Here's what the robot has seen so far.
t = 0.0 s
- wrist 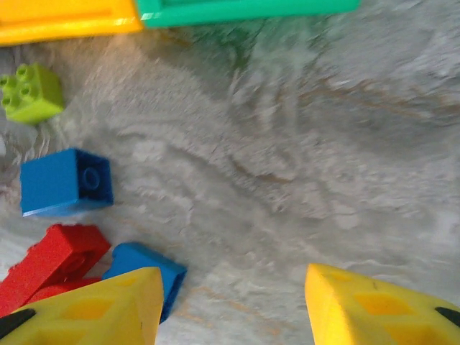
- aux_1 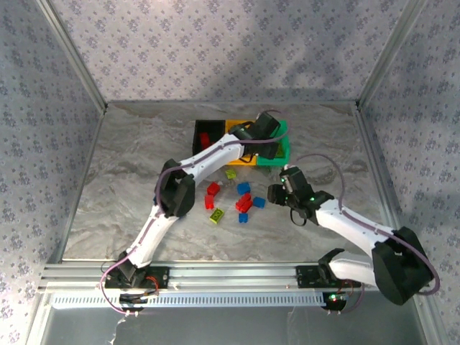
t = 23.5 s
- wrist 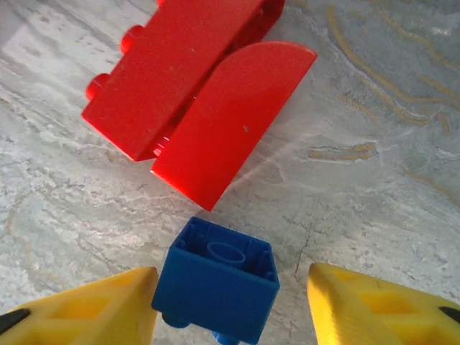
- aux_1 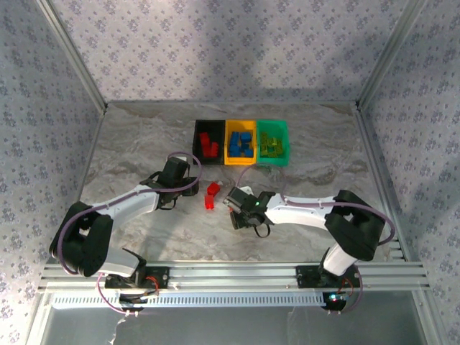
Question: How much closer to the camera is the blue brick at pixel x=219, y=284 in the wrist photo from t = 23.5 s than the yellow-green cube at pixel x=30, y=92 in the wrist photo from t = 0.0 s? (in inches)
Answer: 4.4 in.

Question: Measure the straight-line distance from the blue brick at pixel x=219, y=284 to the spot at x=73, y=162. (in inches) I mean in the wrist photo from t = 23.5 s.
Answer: Around 2.9 in.

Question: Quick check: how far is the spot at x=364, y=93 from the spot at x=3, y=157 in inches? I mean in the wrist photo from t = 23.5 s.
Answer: Around 5.4 in.

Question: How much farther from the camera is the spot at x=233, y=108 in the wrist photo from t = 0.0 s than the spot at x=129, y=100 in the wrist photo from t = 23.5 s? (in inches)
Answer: 4.1 in.

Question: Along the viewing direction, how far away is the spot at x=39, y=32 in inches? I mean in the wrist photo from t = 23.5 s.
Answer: Around 4.0 in.

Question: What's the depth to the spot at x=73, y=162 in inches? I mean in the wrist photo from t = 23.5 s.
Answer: Around 4.2 in.

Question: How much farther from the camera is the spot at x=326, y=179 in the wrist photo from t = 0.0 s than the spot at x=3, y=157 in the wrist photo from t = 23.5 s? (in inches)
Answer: 1.8 in.

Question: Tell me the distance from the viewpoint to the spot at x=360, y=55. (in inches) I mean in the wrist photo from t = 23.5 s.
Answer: Around 3.8 in.

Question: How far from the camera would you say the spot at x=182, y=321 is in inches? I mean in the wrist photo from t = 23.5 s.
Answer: Around 3.0 in.

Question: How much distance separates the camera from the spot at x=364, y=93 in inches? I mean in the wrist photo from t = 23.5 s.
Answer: Around 3.8 in.

